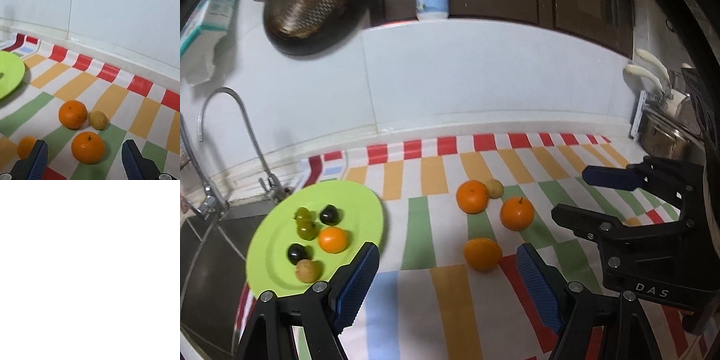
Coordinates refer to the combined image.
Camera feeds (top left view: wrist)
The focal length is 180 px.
The stemmed orange at [88, 147] and the green plate at [6, 68] sit about 9.9 inches from each other.
The real-world width of the stemmed orange at [88, 147] is close to 1.6 inches.
From the image, the width of the small tan fruit at [98, 119] is estimated at 1.1 inches.
